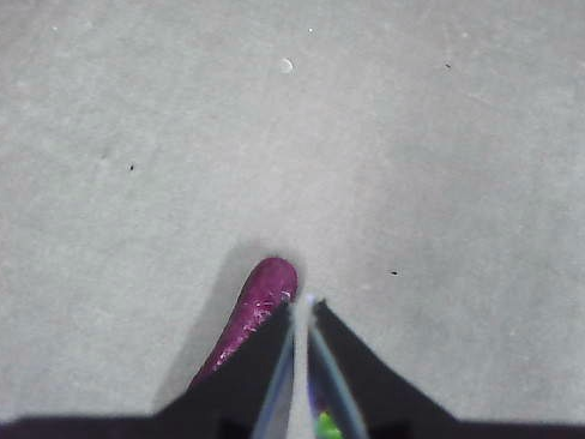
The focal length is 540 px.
Looking through the camera, the dark grey table at [454, 162] is about 54.6 centimeters away.
Comparing the spot at [305, 58] with the spot at [53, 331], the object at greater depth is the spot at [305, 58].
The distance from the camera to the spot at [379, 344] is 47.0 centimeters.
The real-world distance between the spot at [206, 292] and the dark grey table at [454, 162] is approximately 28.1 centimeters.
The estimated depth of the spot at [255, 210] from the camera is 48.4 centimeters.
The image puts the spot at [28, 348] at a depth of 40.9 centimeters.
Seen from the camera, the spot at [206, 292] lies at a depth of 45.2 centimeters.
The actual distance between the spot at [379, 344] and the spot at [53, 331] is close to 26.2 centimeters.
